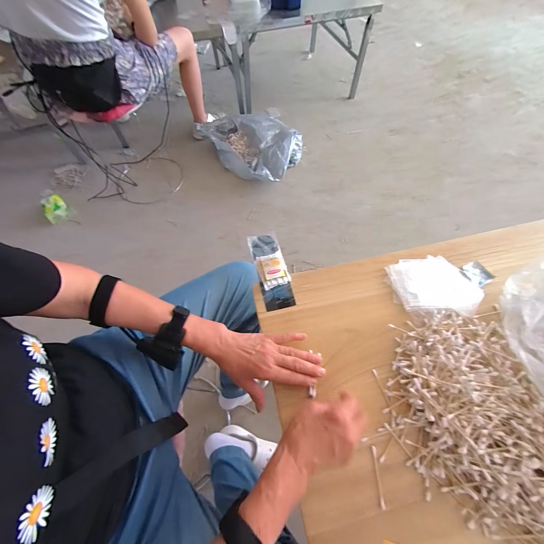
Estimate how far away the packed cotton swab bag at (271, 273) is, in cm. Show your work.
Opposite edges: (263, 234), (283, 308)
True size ≈ 16.2 cm
Size in the image = sqrt((283 - 263)^2 + (308 - 234)^2) = 77 px
Focal length ≈ 250 px
Depth = focal length * true size / size in the image = 250 * 16.2 / 77 = 52.6 cm
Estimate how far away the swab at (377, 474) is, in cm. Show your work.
Opposite edges: (373, 445), (383, 511)
True size ≈ 9.7 cm
Size in the image = sqrt((383 - 373)^2 + (511 - 445)^2) = 67 px
Depth = focal length * true size / size in the image = 250 * 9.7 / 67 = 36.2 cm
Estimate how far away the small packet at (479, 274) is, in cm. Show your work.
Opposite edges: (466, 264), (487, 283)
True size ≈ 6.0 cm
Size in the image = sqrt((487 - 466)^2 + (283 - 264)^2) = 28 px
Depth = focal length * true size / size in the image = 250 * 6.0 / 28 = 53.6 cm
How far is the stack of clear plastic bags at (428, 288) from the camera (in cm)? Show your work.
Opposite edges: (389, 281), (482, 289)
True size ≈ 18.7 cm
Size in the image = sqrt((482 - 389)^2 + (289 - 281)^2) = 93 px
Depth = focal length * true size / size in the image = 250 * 18.7 / 93 = 50.3 cm
